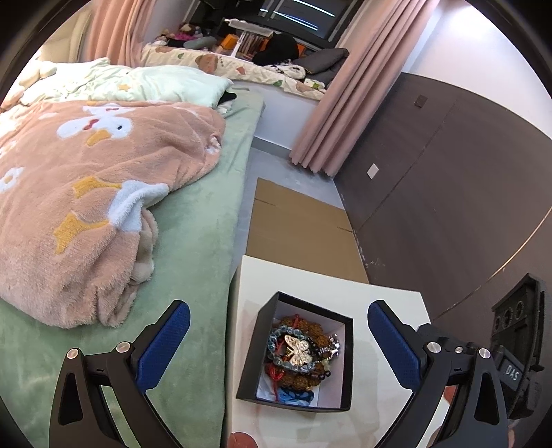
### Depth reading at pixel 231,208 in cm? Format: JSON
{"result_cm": 38.2}

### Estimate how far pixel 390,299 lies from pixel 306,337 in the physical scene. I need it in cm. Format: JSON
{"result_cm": 24.3}

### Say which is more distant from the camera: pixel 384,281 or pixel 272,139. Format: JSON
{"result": "pixel 272,139"}

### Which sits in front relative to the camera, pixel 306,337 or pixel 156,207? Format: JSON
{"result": "pixel 306,337"}

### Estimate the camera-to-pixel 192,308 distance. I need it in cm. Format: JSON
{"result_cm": 22.8}

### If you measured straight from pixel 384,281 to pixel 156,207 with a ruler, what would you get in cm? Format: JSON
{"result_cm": 104.5}

